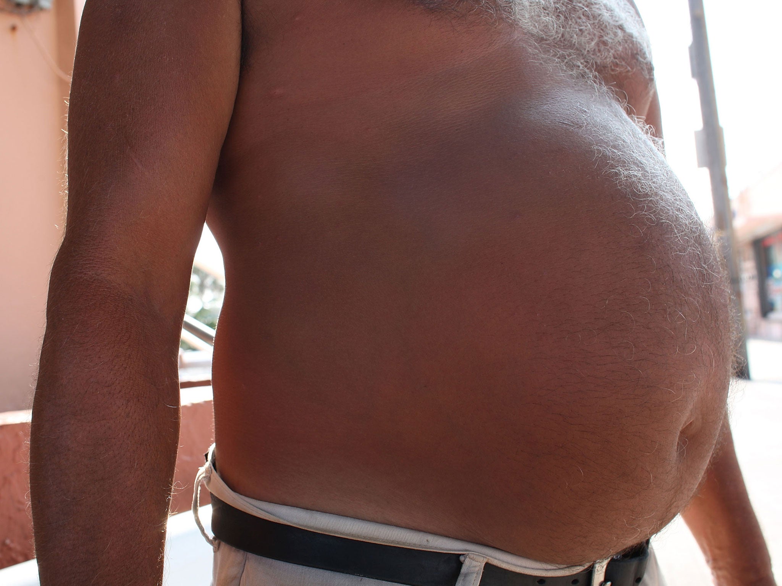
In terms of distance to the camera, which is greater: pixel (639, 272) or pixel (486, 13)?

pixel (486, 13)

In terms of distance to the camera, which is greater: the belt loop at (197, 495) or pixel (118, 446)?

the belt loop at (197, 495)

Range to pixel (390, 425) (cm)? Roughly is fine.

41 centimeters

